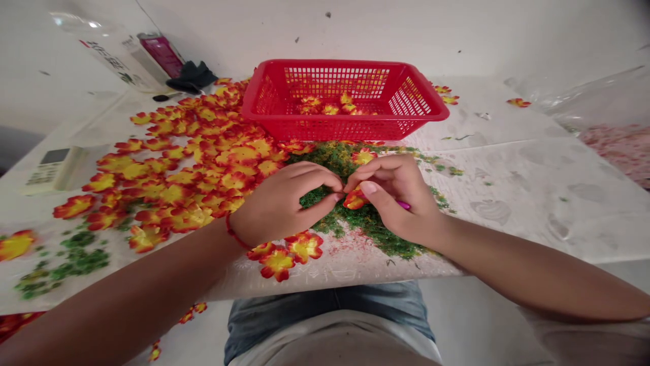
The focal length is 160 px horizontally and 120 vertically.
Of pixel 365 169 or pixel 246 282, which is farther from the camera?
pixel 246 282

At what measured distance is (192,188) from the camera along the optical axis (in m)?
0.269

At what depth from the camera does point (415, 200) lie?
15.5 cm

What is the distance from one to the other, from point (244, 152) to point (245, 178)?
64 mm

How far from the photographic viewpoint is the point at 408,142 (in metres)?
0.360

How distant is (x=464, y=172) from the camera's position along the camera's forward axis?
0.320 metres

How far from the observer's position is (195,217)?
0.248m

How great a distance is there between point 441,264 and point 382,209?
0.605ft

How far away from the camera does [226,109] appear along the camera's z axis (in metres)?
0.382

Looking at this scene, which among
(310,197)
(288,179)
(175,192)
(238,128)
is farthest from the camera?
(238,128)

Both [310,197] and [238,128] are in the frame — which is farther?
[238,128]

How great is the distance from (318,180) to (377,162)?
6.6cm

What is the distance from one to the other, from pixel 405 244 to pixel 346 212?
0.107m

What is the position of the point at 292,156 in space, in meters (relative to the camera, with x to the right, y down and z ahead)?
(-0.056, -0.064, 0.301)

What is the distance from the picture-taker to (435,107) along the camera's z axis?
0.275 metres

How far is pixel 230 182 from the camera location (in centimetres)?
25.7

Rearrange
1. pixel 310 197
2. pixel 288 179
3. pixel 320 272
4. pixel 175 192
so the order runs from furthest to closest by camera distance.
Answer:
pixel 175 192 → pixel 320 272 → pixel 310 197 → pixel 288 179

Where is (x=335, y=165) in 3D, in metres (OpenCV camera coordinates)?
(0.024, -0.041, 0.298)

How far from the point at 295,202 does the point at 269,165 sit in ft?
0.474

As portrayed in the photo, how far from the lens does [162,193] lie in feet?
0.849

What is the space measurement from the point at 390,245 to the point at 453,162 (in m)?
0.269

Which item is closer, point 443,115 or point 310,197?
point 310,197

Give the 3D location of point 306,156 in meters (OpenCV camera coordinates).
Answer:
(-0.031, -0.065, 0.304)
